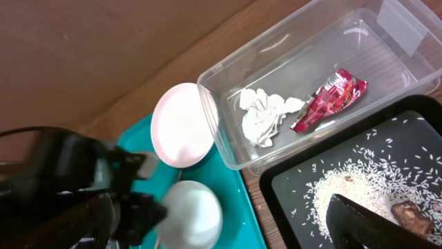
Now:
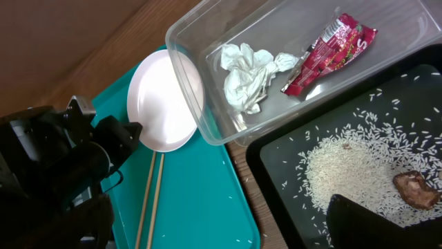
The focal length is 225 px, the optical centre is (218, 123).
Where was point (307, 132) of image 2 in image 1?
[314, 165]
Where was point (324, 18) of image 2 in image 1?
[325, 71]
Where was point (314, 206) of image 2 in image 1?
[321, 234]
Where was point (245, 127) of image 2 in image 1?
[258, 156]
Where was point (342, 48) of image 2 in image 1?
[341, 95]
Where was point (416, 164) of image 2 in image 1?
[412, 196]
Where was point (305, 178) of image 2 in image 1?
[312, 206]
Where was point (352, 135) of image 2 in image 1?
[353, 169]
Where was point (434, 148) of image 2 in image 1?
[426, 182]
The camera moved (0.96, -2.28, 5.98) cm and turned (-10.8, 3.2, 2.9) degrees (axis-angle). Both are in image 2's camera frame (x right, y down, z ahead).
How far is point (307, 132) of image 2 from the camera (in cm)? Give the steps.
In image 1: (314, 165)
Lens distortion: small
With the camera's turn undone = (314, 165) rotated by (10.8, -3.2, -2.9) degrees = (299, 117)
Parallax in y = 117 - 132 = -15 px
Pixels from centre = 117 - 123 = -6 px
Depth = (focal length * move down - pixels from centre * move ahead) / parallax = (225 * (-2.28) - (-6) * 5.98) / (-15) = (-513 - (-35.88)) / (-15) = -477.12 / (-15) = 31.8 cm
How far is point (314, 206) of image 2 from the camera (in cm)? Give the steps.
In image 1: (321, 234)
Lens distortion: small
With the camera's turn undone = (321, 234) rotated by (10.8, -3.2, -2.9) degrees = (304, 179)
Parallax in y = 179 - 206 = -27 px
Pixels from centre = 179 - 123 = 56 px
Depth = (focal length * move down - pixels from centre * move ahead) / parallax = (225 * (-2.28) - 56 * 5.98) / (-27) = (-513 - 334.88) / (-27) = -847.88 / (-27) = 31.4 cm
